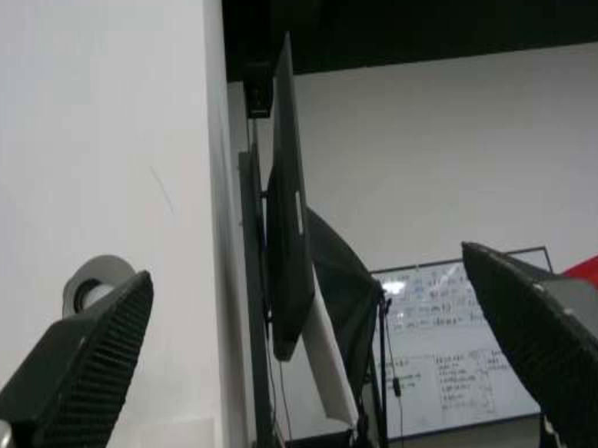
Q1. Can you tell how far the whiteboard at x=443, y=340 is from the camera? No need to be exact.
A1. Approximately 2.69 m.

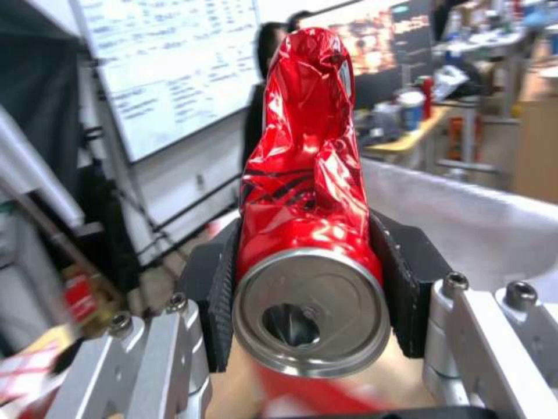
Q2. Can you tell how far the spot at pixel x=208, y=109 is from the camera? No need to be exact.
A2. Approximately 2.48 m.

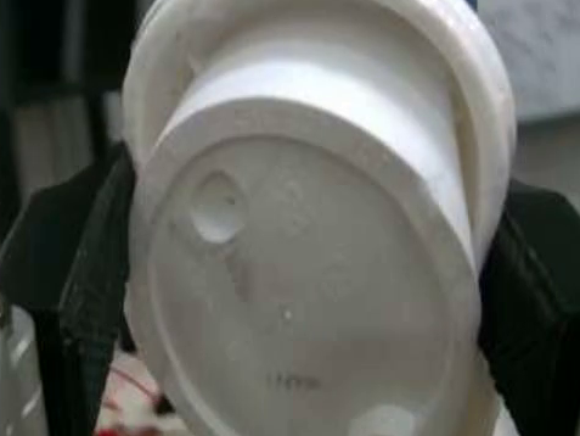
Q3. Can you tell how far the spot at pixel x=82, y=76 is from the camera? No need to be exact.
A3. Approximately 0.84 m.

